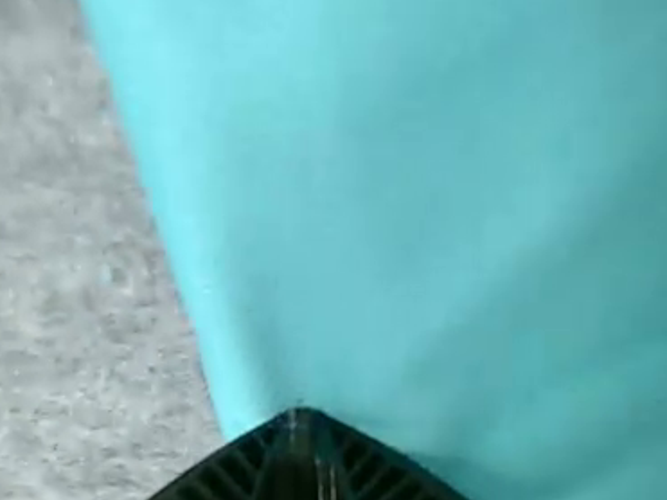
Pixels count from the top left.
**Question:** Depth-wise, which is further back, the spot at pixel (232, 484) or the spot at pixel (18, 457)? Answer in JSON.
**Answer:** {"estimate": "spot at pixel (18, 457)"}

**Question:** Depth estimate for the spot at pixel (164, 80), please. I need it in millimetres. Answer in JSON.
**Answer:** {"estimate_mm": 107}

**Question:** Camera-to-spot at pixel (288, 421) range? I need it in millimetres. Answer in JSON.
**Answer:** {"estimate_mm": 124}

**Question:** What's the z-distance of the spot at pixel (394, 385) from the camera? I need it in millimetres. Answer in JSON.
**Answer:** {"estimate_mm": 126}

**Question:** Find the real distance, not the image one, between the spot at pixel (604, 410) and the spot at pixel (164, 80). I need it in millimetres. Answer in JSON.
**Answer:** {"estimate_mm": 82}

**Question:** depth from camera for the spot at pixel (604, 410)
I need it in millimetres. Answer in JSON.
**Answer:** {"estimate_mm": 126}

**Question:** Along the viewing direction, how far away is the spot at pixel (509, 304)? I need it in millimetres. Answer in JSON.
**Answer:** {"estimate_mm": 120}

